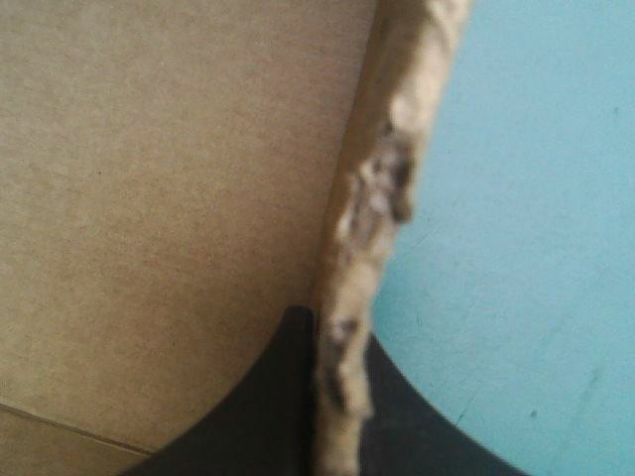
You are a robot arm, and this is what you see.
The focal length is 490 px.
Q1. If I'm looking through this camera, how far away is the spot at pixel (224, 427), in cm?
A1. The camera is 7.0 cm from the spot at pixel (224, 427).

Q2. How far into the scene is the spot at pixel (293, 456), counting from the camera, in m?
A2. 0.064 m, roughly.

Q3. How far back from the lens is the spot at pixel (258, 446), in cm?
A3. It's about 6.5 cm away.

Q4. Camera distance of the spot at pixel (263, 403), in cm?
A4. I'd say 7.8 cm.

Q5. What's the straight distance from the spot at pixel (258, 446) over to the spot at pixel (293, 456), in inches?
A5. About 0.2 in apart.

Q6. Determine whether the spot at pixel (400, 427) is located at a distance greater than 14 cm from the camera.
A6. No

